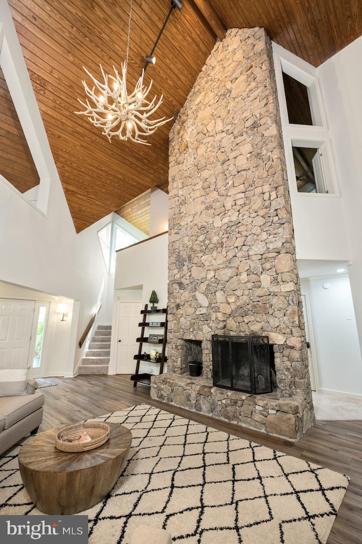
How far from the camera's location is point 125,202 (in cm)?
705

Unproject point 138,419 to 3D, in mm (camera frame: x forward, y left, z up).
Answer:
(3521, 599, -2059)

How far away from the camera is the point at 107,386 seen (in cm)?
544

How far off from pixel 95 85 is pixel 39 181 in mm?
2153

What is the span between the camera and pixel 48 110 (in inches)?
185

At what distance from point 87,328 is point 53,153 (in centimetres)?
466

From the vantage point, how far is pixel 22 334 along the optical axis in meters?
6.05

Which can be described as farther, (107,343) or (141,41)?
(107,343)

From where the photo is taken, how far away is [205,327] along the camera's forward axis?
4.56m

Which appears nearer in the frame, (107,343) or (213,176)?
(213,176)

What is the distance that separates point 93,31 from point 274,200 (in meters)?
4.06

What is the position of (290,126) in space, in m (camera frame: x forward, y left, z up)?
(4.27, -1.86, 2.48)

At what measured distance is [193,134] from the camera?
5.62 meters

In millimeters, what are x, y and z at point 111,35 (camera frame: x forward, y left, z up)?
(4250, 1173, 3998)

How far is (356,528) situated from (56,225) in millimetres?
6064

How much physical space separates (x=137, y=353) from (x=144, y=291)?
1885 millimetres

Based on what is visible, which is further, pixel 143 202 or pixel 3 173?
pixel 143 202

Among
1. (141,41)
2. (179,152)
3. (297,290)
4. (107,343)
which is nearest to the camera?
(297,290)

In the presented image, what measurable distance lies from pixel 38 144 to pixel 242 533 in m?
5.91

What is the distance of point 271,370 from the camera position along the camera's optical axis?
12.2 feet

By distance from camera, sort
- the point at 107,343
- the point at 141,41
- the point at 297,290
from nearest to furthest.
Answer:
the point at 297,290, the point at 141,41, the point at 107,343

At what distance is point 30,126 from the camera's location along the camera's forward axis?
4434 millimetres

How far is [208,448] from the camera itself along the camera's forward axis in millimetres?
2705
